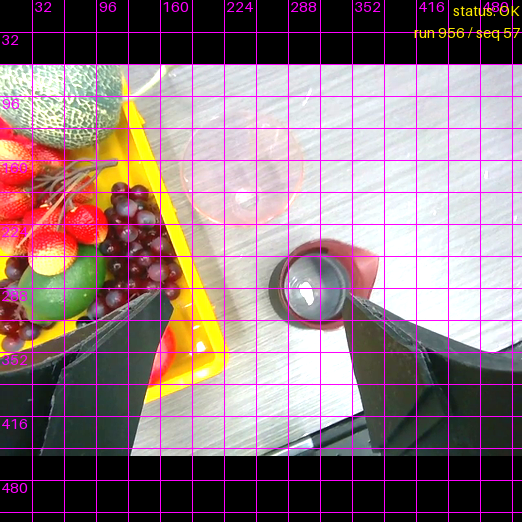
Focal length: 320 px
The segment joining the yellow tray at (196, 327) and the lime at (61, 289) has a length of 5.6 inches.
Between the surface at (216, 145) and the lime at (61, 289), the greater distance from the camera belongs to the surface at (216, 145).
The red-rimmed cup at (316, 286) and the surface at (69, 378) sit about 12.7 inches from each other.
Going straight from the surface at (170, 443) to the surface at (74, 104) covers 14.1 inches.
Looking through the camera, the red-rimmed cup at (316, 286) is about 14.8 inches away.
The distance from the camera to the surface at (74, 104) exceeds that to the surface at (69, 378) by 7.8 inches.
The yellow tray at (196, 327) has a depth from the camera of 14.6 inches.
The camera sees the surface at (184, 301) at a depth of 14.7 inches.
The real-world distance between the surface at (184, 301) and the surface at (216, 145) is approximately 7.8 inches.
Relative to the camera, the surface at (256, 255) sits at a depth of 15.1 inches.
